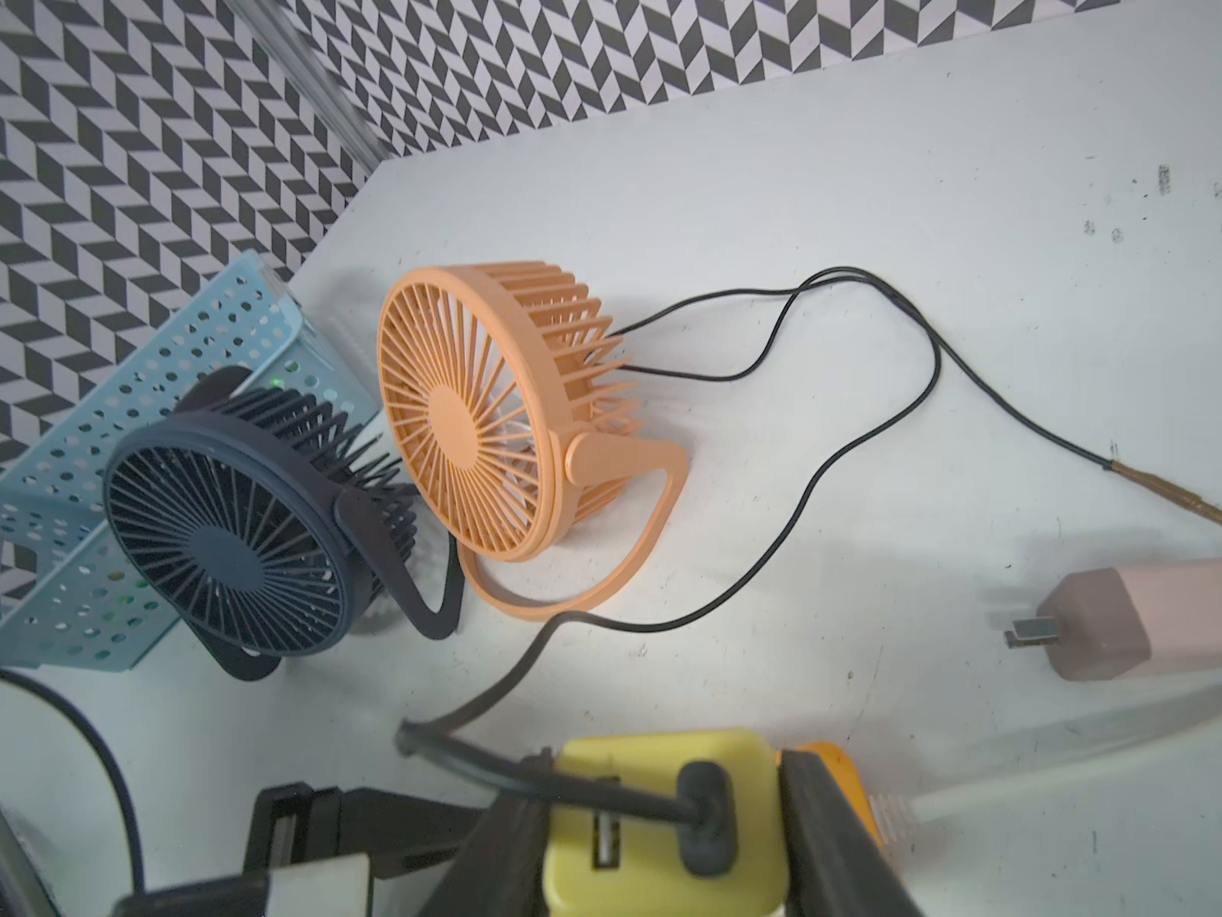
The orange fan is how far from the camera, in inches? A rough figure will do. Answer in a sentence.
=> Relative to the camera, the orange fan sits at a depth of 8 inches.
What is the maximum extent of the orange fan, in inches? A rough figure will do. Answer in a sentence.
=> The span of the orange fan along its longest direction is 6 inches.
